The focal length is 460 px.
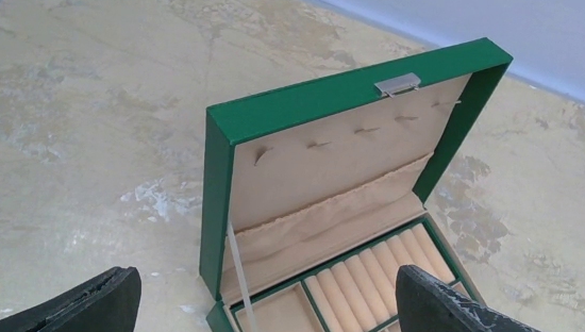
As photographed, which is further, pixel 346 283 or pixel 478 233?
pixel 478 233

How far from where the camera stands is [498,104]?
658 millimetres

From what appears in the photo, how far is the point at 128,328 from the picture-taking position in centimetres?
13.4

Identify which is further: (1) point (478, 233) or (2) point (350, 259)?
(1) point (478, 233)

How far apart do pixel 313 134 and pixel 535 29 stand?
53.4 centimetres

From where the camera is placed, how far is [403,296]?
13.6 cm

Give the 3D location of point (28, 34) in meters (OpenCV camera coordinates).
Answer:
(-0.275, -0.136, 0.480)

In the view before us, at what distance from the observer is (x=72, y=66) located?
1.566 ft

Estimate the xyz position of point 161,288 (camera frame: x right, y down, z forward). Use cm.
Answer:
(-11.5, 10.8, 39.2)

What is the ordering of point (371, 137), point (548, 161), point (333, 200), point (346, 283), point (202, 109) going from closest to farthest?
point (371, 137) < point (333, 200) < point (346, 283) < point (202, 109) < point (548, 161)

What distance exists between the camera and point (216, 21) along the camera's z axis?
571 millimetres

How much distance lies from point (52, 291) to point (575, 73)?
768 mm

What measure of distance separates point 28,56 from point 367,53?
404 mm

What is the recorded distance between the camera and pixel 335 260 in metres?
0.397

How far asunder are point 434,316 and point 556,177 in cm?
60.7

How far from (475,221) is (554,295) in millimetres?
123

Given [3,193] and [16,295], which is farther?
[3,193]

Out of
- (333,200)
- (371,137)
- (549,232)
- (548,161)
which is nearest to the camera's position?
(371,137)

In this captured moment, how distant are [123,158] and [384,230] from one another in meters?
0.259

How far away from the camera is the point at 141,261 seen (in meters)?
0.400

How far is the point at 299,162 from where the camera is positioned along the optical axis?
0.999 ft

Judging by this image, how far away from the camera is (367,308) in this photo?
1.257 ft

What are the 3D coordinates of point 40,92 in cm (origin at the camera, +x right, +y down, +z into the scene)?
(-24.8, -7.2, 45.2)
